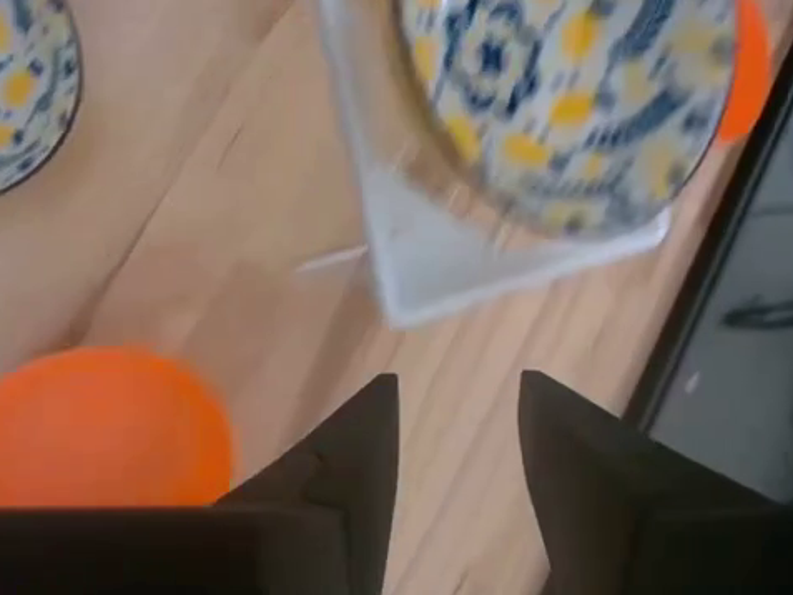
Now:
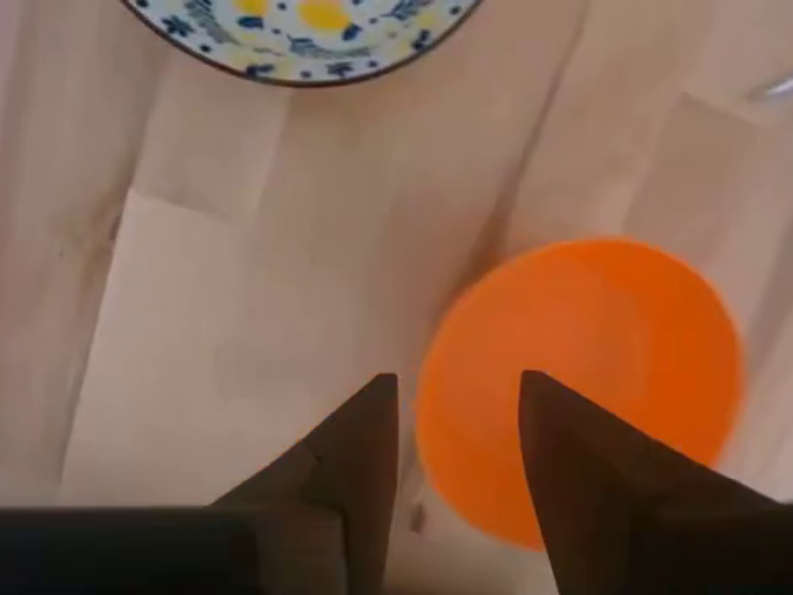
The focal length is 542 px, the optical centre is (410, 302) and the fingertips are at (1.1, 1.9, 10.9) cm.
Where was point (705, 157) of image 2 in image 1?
[256, 302]
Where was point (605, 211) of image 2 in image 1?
[172, 331]
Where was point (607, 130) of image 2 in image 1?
[179, 273]
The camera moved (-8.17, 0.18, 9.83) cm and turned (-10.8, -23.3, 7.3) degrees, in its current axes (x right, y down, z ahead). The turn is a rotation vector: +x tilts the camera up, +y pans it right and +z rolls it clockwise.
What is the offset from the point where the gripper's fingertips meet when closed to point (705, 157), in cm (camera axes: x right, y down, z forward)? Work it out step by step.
Match in image 1: (256, 302)
Lens distortion: small
With the camera's turn undone = (256, 302) rotated by (10.8, 23.3, -7.3) degrees = (475, 204)
Disparity in x = 475 − 705 = -230 px
Pixels from centre = 475 − 410 = 65 px
Depth = (focal length × move right − pixels from centre × move ahead) ÷ disparity = (542 × (-8.17) − 65 × 9.83) ÷ (-230) = (-4428.14 − 638.95) ÷ (-230) = -5067.09 ÷ (-230) = 22.0 cm
Right of the camera ≈ 12.1 cm
Down from the camera ≈ -6.0 cm
Offset = (right, down, depth) − fingertips = (12.1, -6.0, 22.0) − (1.1, 1.9, 10.9) = (11.0, -7.9, 11.1) cm
Between the fingers? no
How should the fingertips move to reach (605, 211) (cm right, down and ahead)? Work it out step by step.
Match in image 1: (172, 331)
Lens distortion: small
With the camera's turn undone = (172, 331) rotated by (10.8, 23.3, -7.3) degrees = (404, 243)
Disparity in x = 404 − 605 = -201 px
Pixels from centre = 404 − 410 = -6 px
Depth = (focal length × move right − pixels from centre × move ahead) ÷ disparity = (542 × (-8.17) − (-6) × 9.83) ÷ (-201) = (-4428.14 − (-58.98)) ÷ (-201) = -4369.16 ÷ (-201) = 21.7 cm
Right of the camera = (x − centre x) × depth ÷ focal length = (605 − 410) × 21.7 ÷ 542 = 7.8 cm
Down from the camera = (y − centre y) × depth ÷ focal length = (211 − 302) × 21.7 ÷ 542 = -3.6 cm
Offset = (right, down, depth) − fingertips = (7.8, -3.6, 21.7) − (1.1, 1.9, 10.9) = (6.7, -5.5, 10.8) cm
Between the fingers? no
